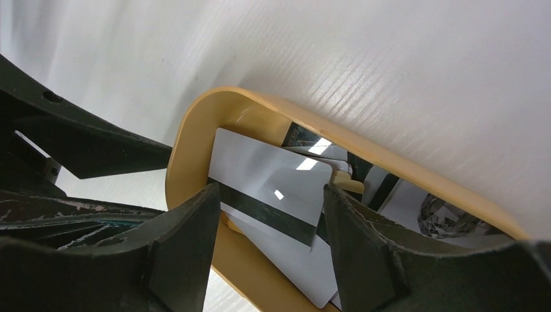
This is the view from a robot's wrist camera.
**Question:** does the gripper need to shift left to line up with the white credit card @ (x=307, y=266)
**Answer:** Nope.

**Question:** What's the camera's distance to the white credit card @ (x=307, y=266) (centimetres)?
**Answer:** 16cm.

**Question:** Is the grey-white credit card @ (x=272, y=180) inside 4cm of the manipulator's finger tips?
**Answer:** Yep.

